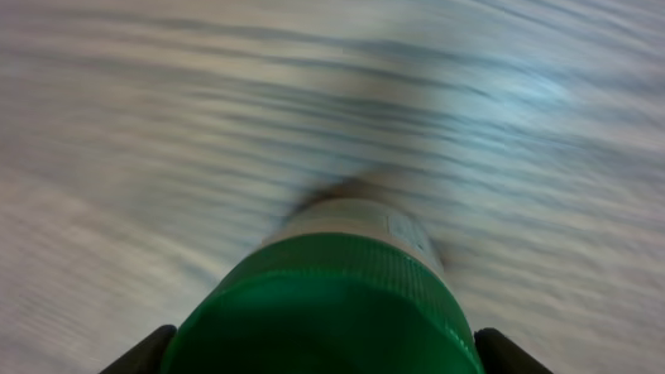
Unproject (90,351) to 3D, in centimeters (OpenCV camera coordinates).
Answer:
(-10.8, 7.4, 18.1)

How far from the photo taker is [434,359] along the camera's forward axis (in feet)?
0.228

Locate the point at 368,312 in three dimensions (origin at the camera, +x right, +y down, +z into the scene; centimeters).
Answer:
(0.6, 2.2, 7.0)

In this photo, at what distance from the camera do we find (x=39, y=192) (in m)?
0.174

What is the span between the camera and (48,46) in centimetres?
16.5

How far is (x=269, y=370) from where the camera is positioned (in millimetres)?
73

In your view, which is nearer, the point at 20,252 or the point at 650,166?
the point at 650,166

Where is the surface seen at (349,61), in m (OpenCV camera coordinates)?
(0.006, -0.045, 0.147)

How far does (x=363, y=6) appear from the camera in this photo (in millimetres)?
144

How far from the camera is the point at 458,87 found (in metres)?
0.143

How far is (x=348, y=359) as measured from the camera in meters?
0.071

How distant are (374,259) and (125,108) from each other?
13.1 cm

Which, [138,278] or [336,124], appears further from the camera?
[138,278]

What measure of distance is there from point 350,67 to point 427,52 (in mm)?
27

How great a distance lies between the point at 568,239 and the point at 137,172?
166mm

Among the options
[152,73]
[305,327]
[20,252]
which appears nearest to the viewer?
[305,327]

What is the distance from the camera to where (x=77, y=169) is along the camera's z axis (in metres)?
0.170

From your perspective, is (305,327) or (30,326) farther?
(30,326)

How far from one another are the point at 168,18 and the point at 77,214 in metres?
0.089

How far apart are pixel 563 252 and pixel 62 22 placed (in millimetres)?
208

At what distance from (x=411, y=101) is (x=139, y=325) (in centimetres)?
14.6

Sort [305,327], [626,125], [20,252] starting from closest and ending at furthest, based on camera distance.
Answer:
[305,327] < [626,125] < [20,252]

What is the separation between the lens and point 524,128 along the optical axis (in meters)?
0.141
